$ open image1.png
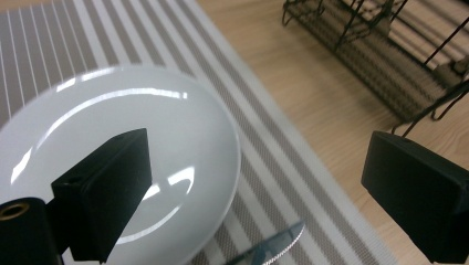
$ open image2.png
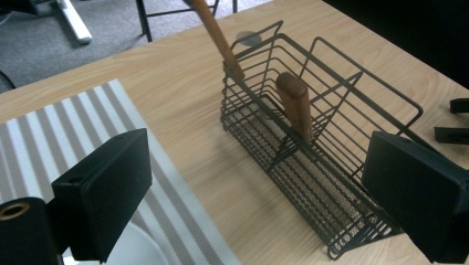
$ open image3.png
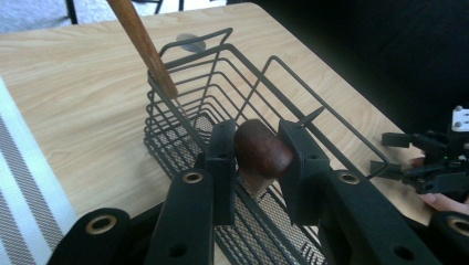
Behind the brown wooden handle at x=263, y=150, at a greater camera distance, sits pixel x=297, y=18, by 129.4 centimetres.
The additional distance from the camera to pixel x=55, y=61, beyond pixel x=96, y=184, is 6.6 centimetres.
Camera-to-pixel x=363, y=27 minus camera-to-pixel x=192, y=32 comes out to 72.1 centimetres.
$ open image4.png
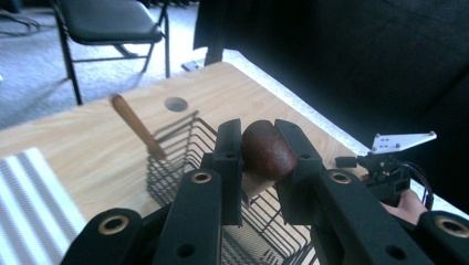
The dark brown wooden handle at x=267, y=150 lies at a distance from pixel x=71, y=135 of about 42.6 centimetres.
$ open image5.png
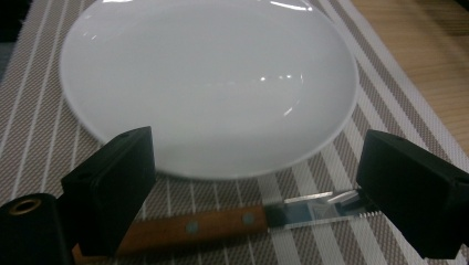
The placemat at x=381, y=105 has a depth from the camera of 18.2 centimetres.
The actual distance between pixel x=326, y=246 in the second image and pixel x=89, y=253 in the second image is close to 25.8 centimetres.
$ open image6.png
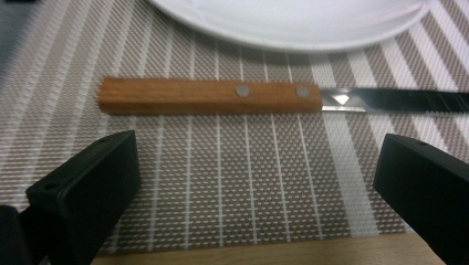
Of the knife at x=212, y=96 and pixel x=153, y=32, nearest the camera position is the knife at x=212, y=96.
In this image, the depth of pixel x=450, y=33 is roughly 14.8 centimetres.
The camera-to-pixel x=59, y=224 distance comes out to 5.4 centimetres.
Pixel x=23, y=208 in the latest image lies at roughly 9.2 centimetres from the camera.
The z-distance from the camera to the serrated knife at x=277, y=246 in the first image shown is 18.6 centimetres.
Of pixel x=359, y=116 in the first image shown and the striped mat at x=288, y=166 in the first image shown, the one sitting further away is pixel x=359, y=116 in the first image shown.
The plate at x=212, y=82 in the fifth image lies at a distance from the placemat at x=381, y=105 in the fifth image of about 12.9 centimetres.
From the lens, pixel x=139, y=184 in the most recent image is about 9.5 centimetres away.
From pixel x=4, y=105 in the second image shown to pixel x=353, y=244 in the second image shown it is 47.2 centimetres.
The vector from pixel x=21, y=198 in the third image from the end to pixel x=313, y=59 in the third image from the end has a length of 137.8 centimetres.
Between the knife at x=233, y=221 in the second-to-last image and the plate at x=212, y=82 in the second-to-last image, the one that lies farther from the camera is the plate.
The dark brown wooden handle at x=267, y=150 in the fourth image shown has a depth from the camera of 8.0 centimetres.
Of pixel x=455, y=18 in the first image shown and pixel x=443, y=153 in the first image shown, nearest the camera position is pixel x=443, y=153 in the first image shown.
